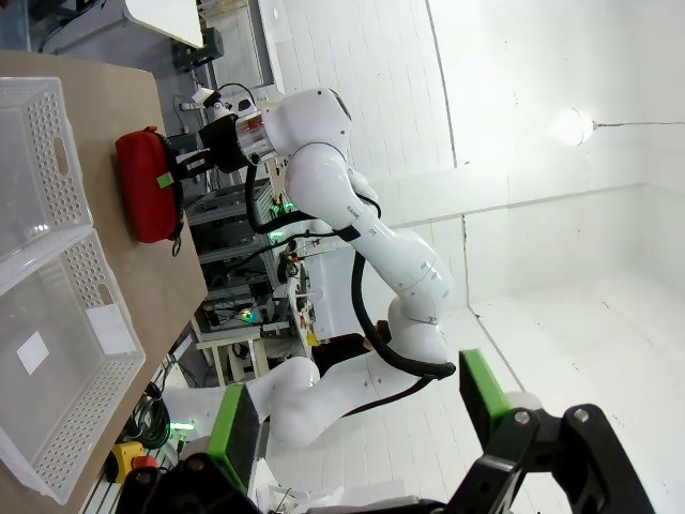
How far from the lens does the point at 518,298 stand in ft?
14.978

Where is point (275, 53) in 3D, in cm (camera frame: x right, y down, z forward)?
(-67.2, -206.6, 341.3)

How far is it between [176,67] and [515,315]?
14.187 ft

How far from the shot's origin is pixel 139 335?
2.075 feet

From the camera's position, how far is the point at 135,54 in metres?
2.007

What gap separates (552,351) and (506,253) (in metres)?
1.407

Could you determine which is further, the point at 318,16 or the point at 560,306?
the point at 560,306

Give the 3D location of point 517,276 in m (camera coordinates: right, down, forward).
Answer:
(2.175, 0.176, 4.544)

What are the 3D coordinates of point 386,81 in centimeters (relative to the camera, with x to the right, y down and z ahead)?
(44.5, -186.7, 370.9)

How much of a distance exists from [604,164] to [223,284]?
4435 mm

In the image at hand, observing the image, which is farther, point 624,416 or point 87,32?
point 624,416

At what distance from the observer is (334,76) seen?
12.148ft

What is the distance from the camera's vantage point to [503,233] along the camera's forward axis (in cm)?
434.0

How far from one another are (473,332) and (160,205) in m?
4.139

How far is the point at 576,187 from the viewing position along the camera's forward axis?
4050 millimetres

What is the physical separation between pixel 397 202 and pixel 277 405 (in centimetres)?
366.9

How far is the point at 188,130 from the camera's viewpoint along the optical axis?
2.864 metres

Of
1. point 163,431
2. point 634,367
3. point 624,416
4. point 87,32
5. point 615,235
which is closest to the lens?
point 163,431

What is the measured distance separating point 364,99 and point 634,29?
3.622 meters

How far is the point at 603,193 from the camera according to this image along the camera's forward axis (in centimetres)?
403.4

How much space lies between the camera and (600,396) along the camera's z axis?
8.756ft

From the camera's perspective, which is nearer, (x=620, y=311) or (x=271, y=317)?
(x=271, y=317)

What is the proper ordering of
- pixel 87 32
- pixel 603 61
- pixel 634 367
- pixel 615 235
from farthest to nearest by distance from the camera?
pixel 615 235 > pixel 603 61 > pixel 634 367 > pixel 87 32
